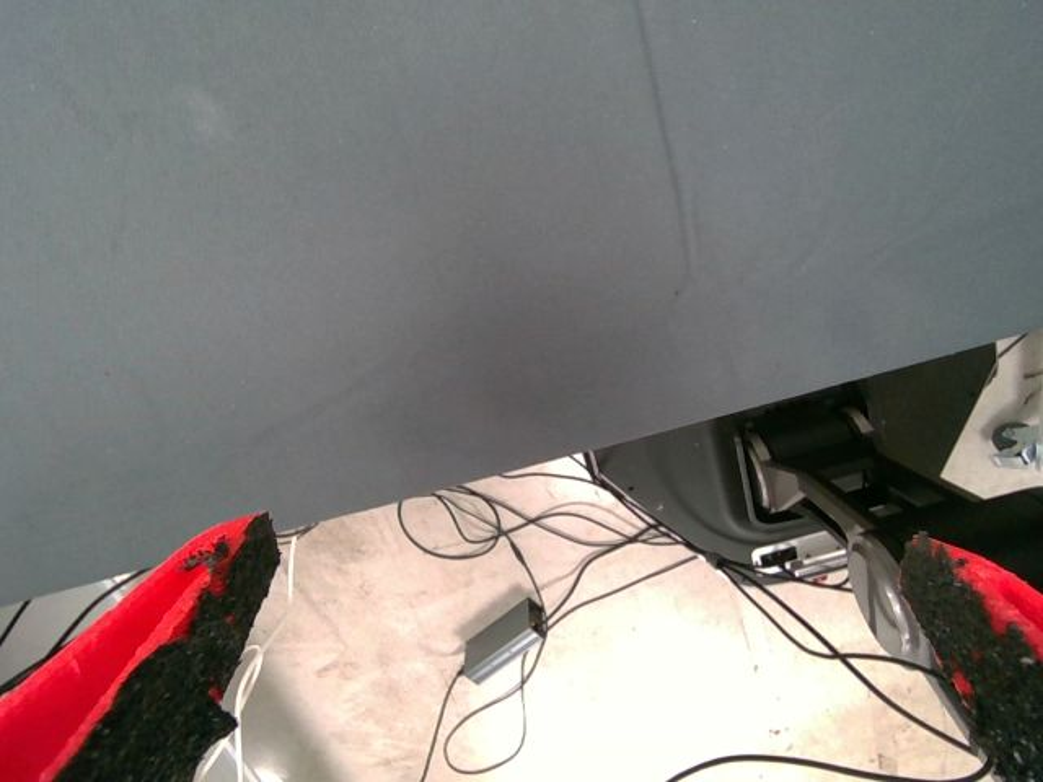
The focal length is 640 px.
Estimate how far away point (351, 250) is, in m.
0.28
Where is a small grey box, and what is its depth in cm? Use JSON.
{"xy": [519, 628], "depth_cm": 160.2}
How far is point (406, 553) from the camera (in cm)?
158.3
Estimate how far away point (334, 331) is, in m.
0.29
